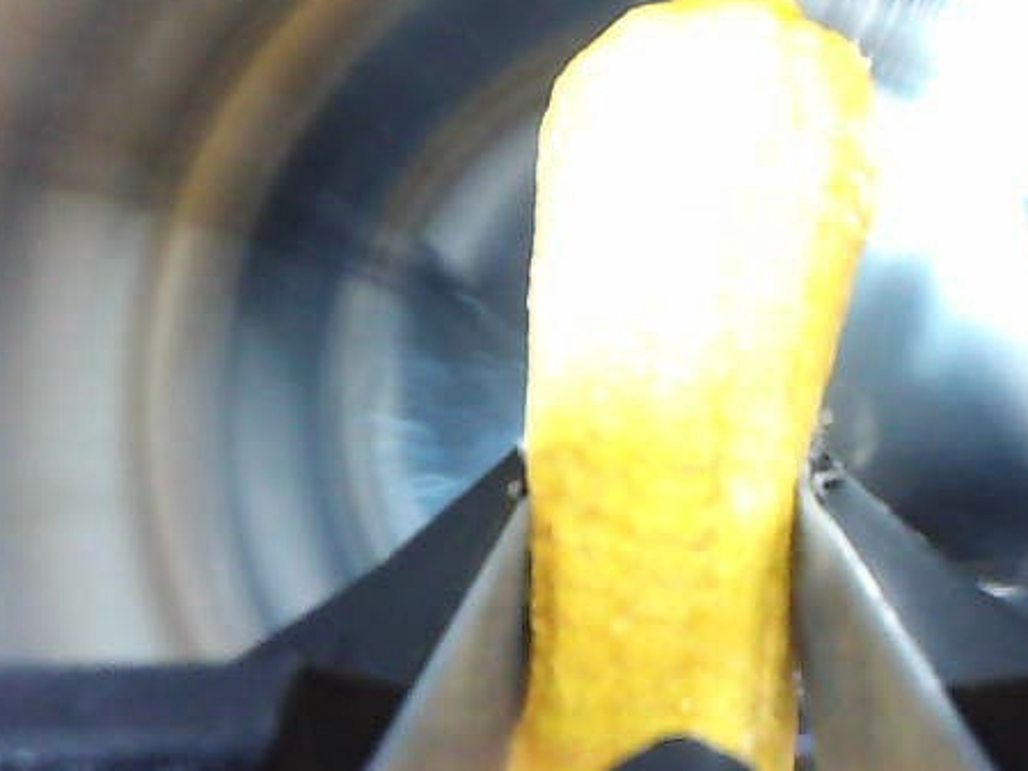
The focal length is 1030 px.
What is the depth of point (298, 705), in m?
0.063
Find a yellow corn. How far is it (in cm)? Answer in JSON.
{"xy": [681, 417], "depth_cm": 10.7}
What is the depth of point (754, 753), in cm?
10.8
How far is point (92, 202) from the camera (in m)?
0.177
